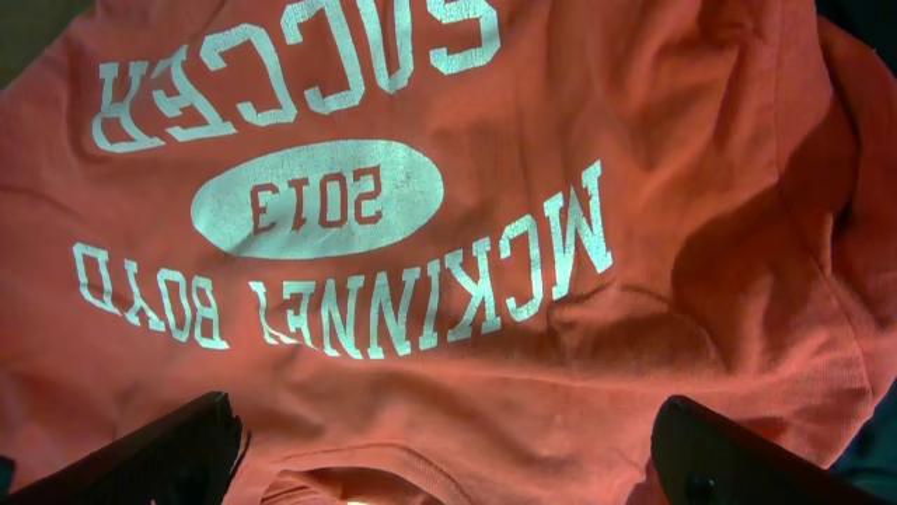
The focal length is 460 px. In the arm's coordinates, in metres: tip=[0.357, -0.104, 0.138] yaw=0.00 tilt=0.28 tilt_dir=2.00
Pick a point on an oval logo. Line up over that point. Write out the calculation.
Oval logo: at (314, 198)
Spot straight below the gripper: (475, 286)
Gap right in the image: about -0.084 m
Gap up in the image: about 0.037 m
Image right, in the arm's axes = (cos(yaw), sin(yaw)) = (cos(0.00), sin(0.00)) = (1.000, 0.000)
Image up, in the arm's axes = (-sin(yaw), cos(yaw)) = (0.000, 1.000)
Move = gap right * image right + gap up * image up = -0.084 * (1.000, 0.000) + 0.037 * (0.000, 1.000) = (-0.084, 0.037) m
Goal = tip + move = (0.357, -0.104) + (-0.084, 0.037) = (0.273, -0.067) m
Distance to move = sqrt((-0.084)^2 + 0.037^2) = 0.092 m
Lined up already (within 0.02 m)? 0.092 >= 0.02, so no
